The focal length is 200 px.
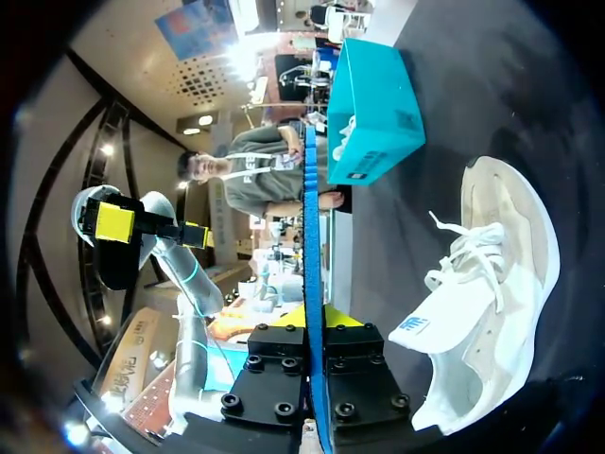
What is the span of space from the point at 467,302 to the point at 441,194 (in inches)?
9.32

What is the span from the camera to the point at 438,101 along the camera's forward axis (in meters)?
0.24

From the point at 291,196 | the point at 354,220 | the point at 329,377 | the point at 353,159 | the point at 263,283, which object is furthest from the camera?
the point at 263,283

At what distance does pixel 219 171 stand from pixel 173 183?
5878 millimetres

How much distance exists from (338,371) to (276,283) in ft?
6.72

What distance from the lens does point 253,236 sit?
6687mm

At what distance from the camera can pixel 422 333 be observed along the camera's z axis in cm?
10.2

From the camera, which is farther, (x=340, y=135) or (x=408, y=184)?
(x=340, y=135)

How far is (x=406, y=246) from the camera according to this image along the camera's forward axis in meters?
0.41

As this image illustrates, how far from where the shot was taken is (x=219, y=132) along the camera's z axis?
17.505 feet

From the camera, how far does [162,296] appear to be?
370.0cm

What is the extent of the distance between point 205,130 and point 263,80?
8.074 feet

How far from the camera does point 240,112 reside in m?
5.15

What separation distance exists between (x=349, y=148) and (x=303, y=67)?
20.010ft

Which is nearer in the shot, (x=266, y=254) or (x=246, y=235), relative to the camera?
(x=266, y=254)

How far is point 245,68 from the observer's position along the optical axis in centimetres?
397.6

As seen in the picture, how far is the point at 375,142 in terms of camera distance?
0.34 meters

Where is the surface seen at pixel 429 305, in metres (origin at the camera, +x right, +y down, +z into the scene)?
(0.086, 0.056, 0.126)

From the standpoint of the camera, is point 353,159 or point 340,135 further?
point 340,135

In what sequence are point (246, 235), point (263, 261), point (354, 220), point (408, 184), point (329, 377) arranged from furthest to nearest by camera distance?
point (246, 235)
point (263, 261)
point (354, 220)
point (408, 184)
point (329, 377)

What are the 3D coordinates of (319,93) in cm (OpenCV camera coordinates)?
(9.5, -457.2, 537.3)

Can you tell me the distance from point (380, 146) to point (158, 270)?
6572 millimetres

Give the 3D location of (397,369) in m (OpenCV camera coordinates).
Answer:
(0.197, 0.330, 0.368)
